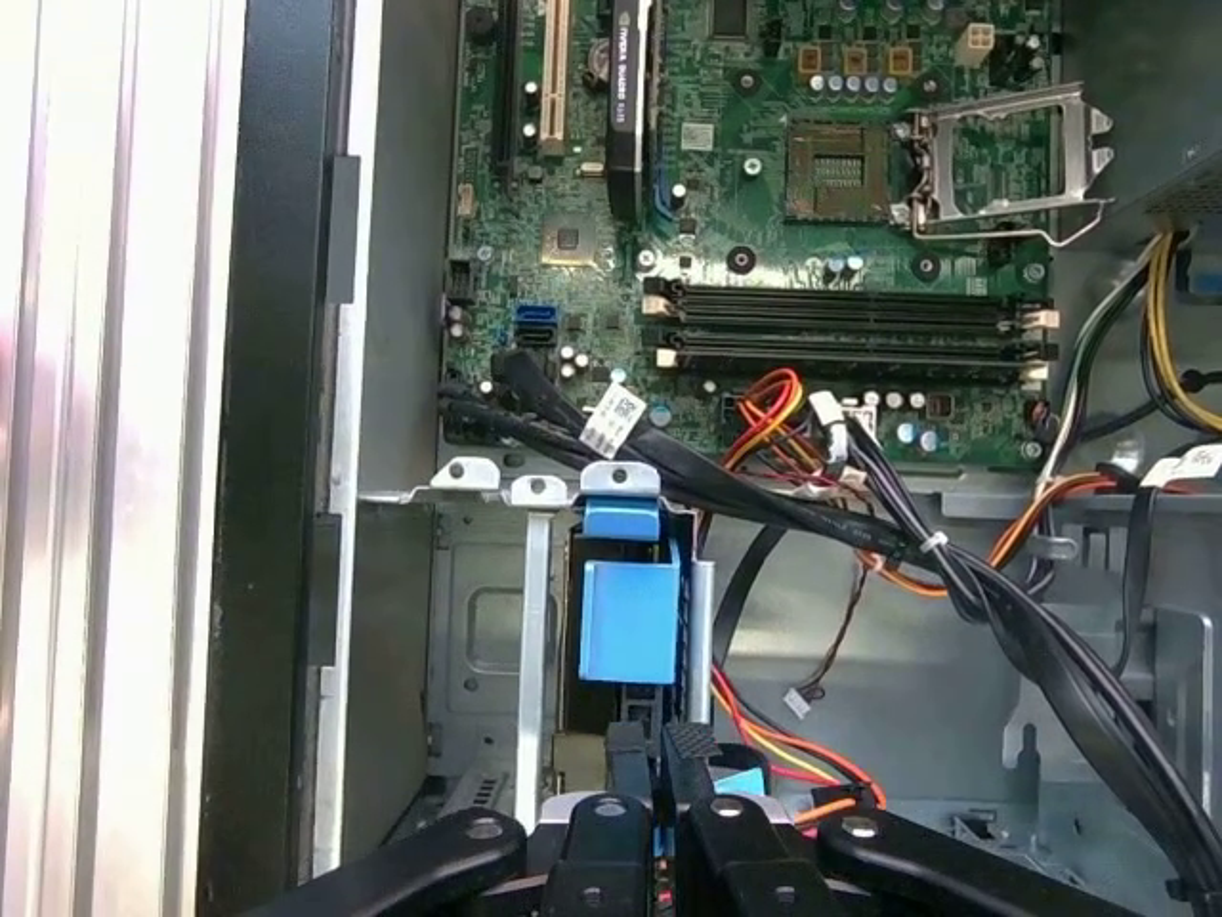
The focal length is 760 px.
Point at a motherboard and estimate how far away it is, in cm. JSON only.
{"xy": [690, 214], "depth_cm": 31.2}
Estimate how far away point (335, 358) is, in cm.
16.0
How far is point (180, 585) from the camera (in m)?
0.333
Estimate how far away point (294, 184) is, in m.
0.155
